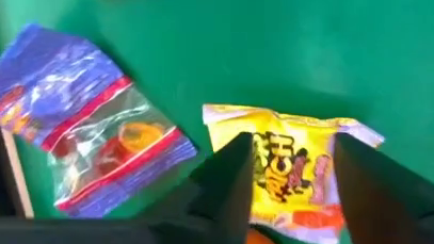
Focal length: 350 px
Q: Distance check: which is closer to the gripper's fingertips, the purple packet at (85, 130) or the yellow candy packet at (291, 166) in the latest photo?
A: the yellow candy packet
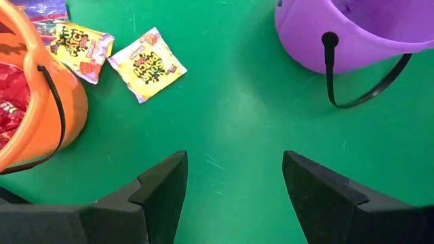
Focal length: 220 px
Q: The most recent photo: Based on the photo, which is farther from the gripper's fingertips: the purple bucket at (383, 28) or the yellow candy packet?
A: the purple bucket
